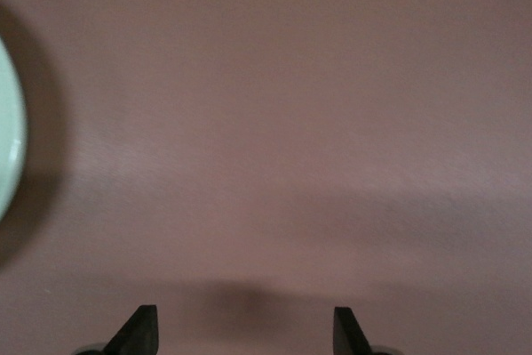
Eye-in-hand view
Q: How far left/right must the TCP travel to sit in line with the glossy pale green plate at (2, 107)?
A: Left: 0.139 m.
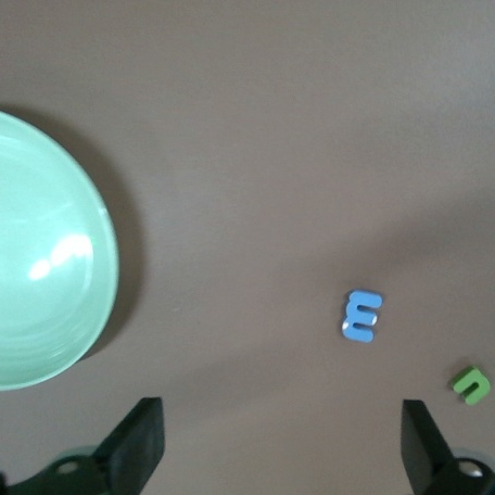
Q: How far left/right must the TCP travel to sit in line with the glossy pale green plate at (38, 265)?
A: Left: 0.189 m.
